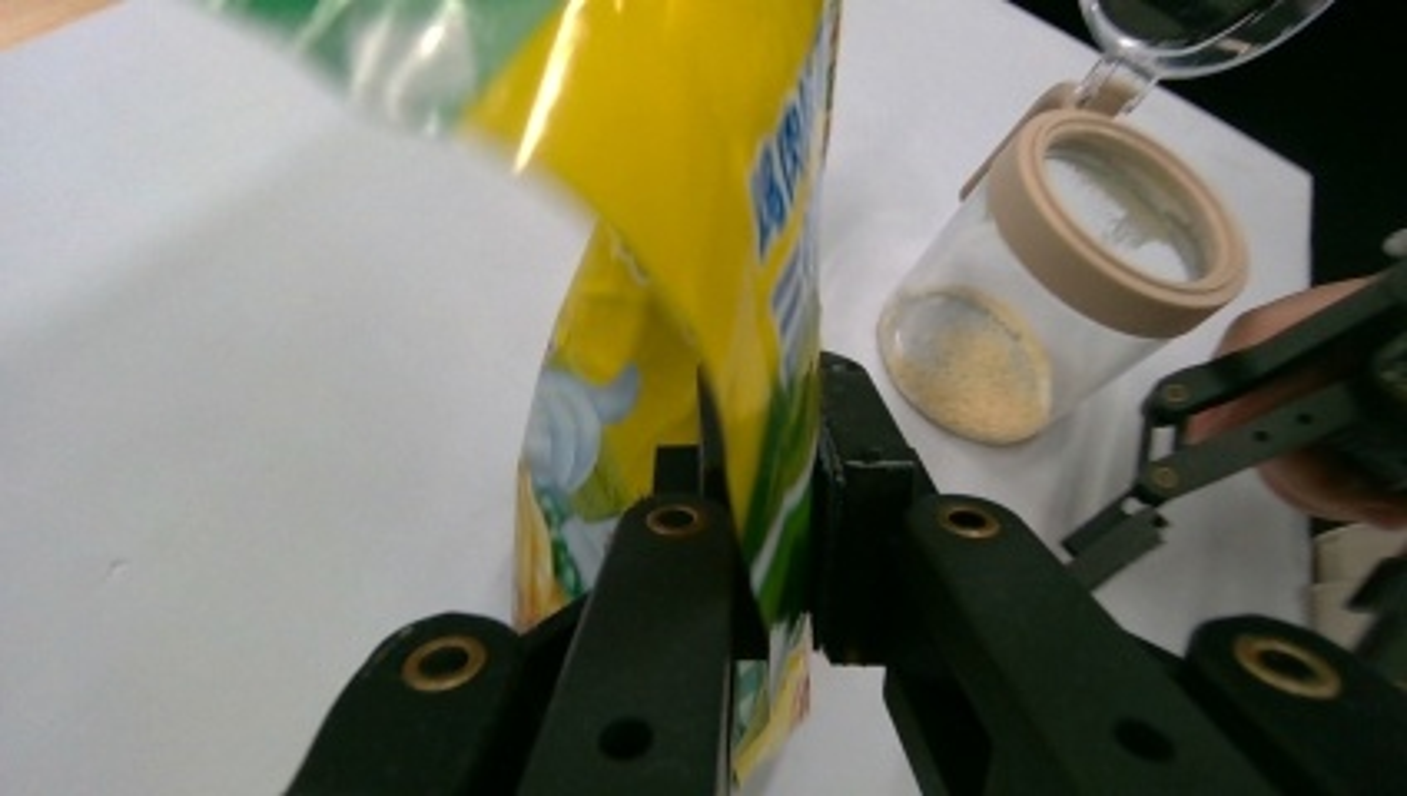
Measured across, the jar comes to 7.4 centimetres.
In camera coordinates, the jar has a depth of 19.6 centimetres.
